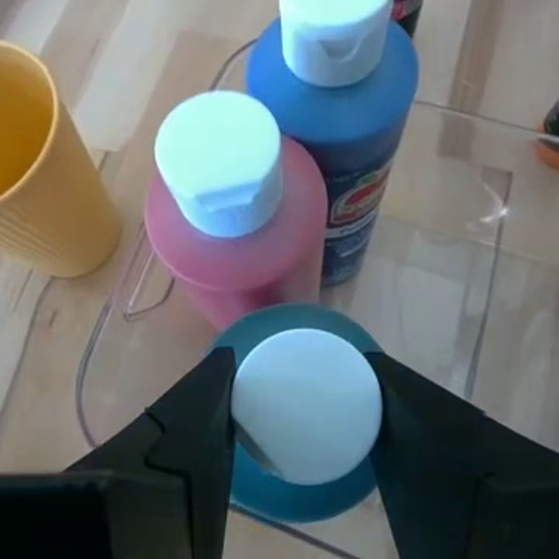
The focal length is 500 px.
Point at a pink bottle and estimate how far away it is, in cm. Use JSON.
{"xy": [236, 201], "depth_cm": 10.8}
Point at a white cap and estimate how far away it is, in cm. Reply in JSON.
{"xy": [219, 162], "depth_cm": 10.5}
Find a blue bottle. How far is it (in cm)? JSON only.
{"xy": [333, 59], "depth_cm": 12.2}
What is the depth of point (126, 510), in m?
0.042
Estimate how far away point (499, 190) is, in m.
0.274
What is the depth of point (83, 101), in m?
0.319
